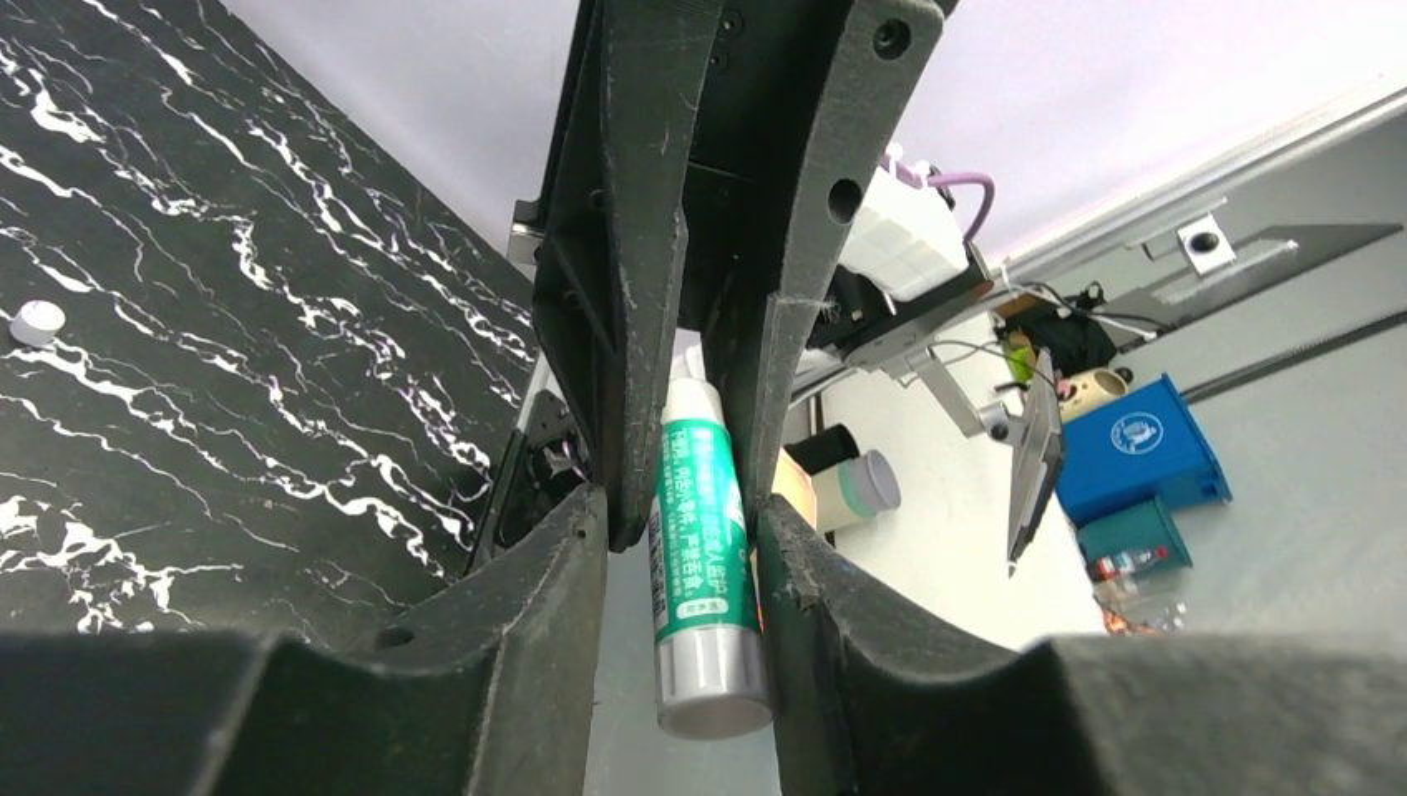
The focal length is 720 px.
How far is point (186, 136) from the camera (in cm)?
57.1
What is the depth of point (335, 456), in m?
0.559
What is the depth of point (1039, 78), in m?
0.691
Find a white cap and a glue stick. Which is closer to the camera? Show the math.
White cap: pixel (37, 324), depth ≈ 42.1 cm
Glue stick: pixel (710, 664), depth ≈ 11.5 cm
Compare the depths: 11.5 < 42.1
Closer to the camera: glue stick
